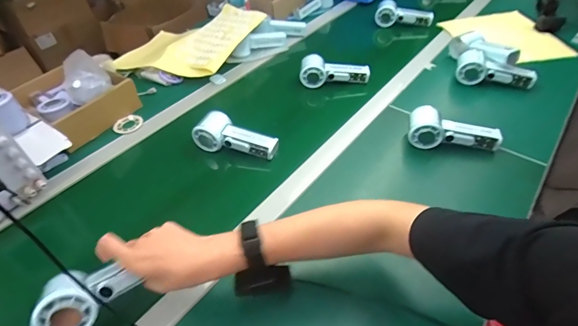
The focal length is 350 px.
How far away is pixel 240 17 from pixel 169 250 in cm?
73.0

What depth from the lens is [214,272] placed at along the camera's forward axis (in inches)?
15.22

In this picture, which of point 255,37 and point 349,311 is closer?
point 349,311

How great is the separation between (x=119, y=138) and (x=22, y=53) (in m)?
2.136

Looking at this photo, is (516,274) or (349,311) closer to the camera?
(516,274)

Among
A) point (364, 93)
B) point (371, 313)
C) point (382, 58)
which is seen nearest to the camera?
point (371, 313)

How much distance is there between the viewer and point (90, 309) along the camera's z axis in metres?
0.377

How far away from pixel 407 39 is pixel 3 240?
1.118 meters

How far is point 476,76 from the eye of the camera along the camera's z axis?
772 mm

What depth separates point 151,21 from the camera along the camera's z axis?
7.143ft

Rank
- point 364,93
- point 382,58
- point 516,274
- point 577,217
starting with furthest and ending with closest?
point 577,217
point 382,58
point 364,93
point 516,274

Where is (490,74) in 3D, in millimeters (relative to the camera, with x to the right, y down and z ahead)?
(435, -190, 746)

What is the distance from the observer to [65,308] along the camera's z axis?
1.197ft

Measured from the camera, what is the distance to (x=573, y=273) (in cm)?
24.7

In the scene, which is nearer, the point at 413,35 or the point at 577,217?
the point at 413,35

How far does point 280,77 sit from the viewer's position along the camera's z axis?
0.966 meters

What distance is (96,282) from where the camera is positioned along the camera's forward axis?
15.41 inches

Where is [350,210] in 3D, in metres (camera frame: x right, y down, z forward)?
(0.073, 0.056, 0.408)

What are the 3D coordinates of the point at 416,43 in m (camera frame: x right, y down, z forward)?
(0.397, -0.374, 1.079)

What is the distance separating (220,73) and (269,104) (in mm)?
191

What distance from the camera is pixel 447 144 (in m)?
0.622

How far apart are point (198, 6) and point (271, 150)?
165.7 cm

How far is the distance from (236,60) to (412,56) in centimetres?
60.8
